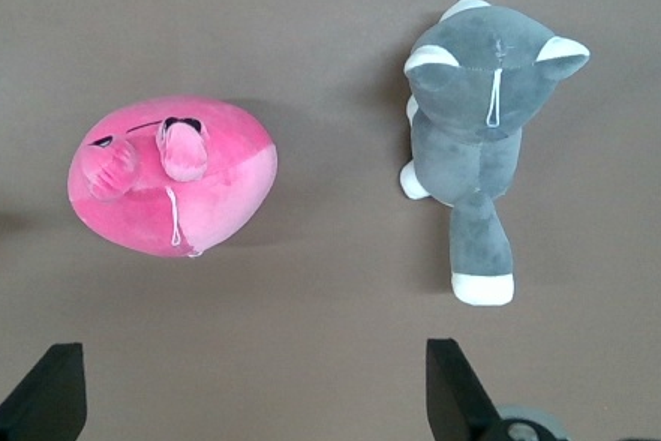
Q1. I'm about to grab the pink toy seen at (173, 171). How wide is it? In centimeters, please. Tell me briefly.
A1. 17.9 centimeters wide.

